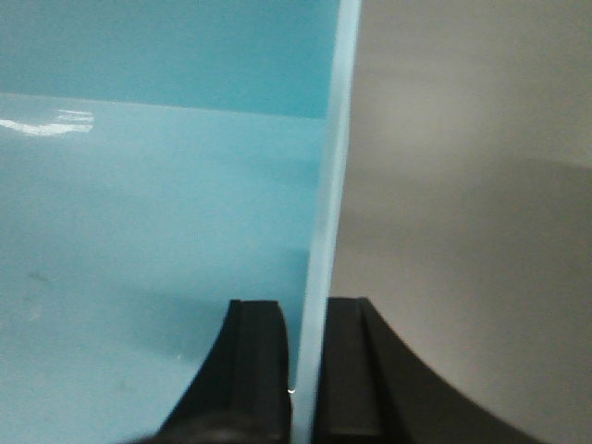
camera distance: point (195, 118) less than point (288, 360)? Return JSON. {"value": false}
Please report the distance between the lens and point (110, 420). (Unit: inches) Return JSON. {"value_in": 8.0}
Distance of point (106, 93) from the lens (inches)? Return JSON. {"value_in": 9.0}
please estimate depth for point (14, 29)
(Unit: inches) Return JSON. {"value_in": 8.3}
